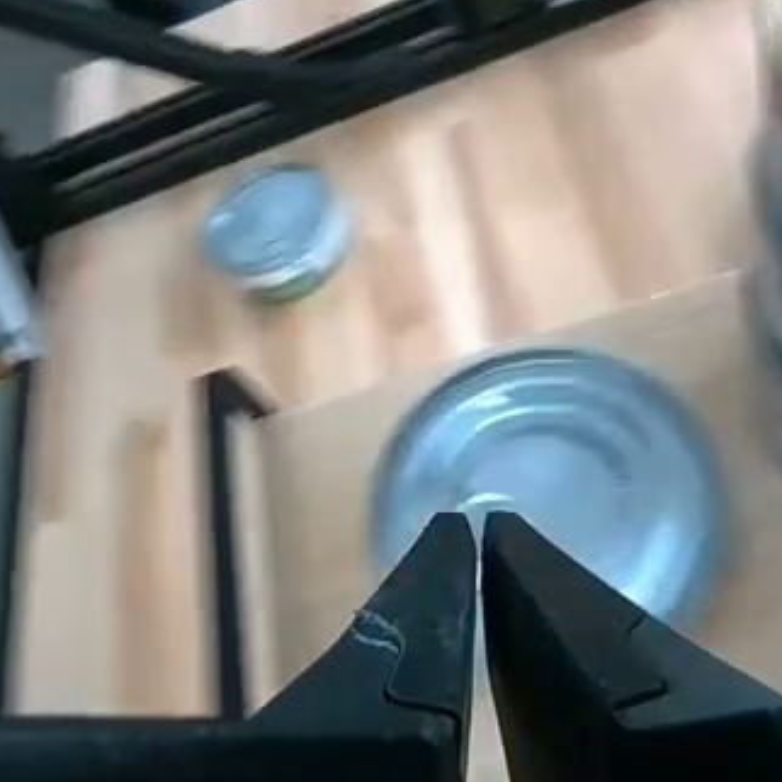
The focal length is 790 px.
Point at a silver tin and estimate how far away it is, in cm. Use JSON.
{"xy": [550, 438], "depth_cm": 20.0}
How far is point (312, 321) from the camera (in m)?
0.481
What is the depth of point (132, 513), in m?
0.458
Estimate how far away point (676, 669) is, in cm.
6.5
